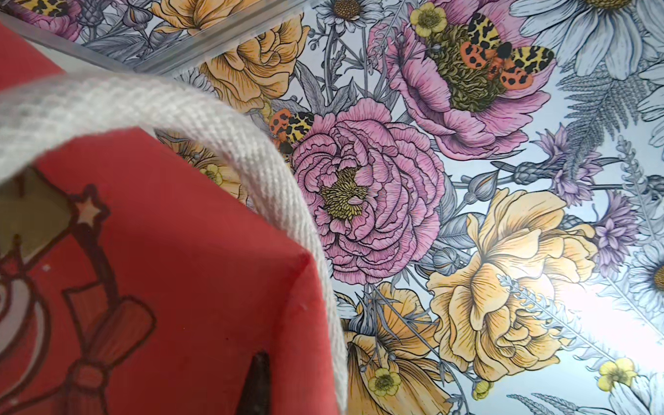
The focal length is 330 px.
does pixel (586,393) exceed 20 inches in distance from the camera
Yes.

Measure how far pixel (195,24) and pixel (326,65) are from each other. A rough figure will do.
10 inches.

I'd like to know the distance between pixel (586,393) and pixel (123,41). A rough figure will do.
42 inches.

